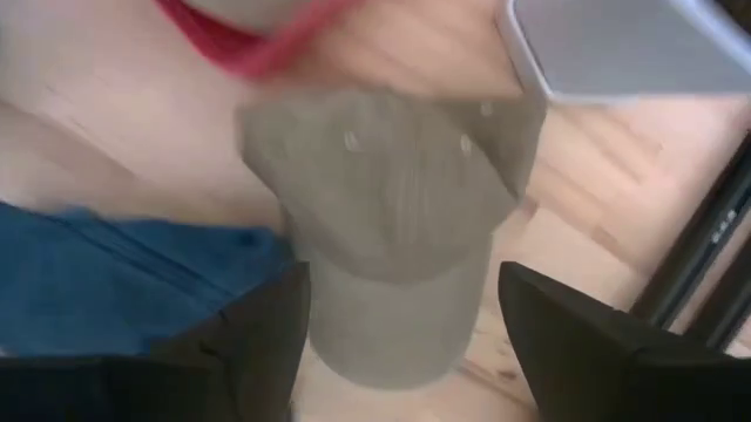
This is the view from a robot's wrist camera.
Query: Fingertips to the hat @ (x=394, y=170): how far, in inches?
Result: 4.1
